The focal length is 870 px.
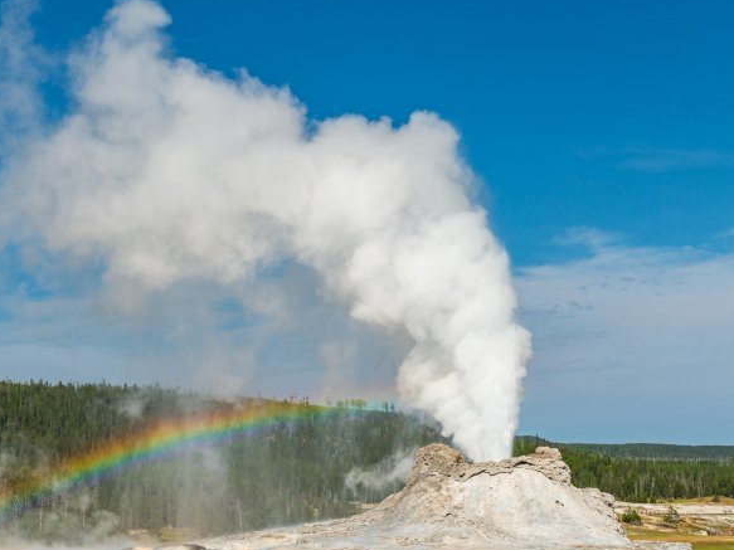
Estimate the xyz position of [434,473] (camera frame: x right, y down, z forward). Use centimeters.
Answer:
(569, 1678, 7280)

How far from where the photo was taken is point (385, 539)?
66347mm

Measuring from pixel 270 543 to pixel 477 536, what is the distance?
1667 centimetres

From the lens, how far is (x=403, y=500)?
241 feet

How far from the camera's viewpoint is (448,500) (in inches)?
2736

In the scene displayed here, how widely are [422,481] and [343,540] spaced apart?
9172mm

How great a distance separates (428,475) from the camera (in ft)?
240

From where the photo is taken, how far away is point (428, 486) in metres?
71.9

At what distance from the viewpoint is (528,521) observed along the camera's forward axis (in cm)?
6800

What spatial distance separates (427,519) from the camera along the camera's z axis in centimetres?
6836

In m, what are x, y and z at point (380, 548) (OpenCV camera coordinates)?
(1.02, 20.34, 64.01)

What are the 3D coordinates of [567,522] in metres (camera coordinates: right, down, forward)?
(15.61, 19.46, 68.15)

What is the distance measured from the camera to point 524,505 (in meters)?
69.2

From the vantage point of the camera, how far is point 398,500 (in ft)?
246

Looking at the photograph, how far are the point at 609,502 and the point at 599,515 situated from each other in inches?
261

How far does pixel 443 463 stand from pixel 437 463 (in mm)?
534
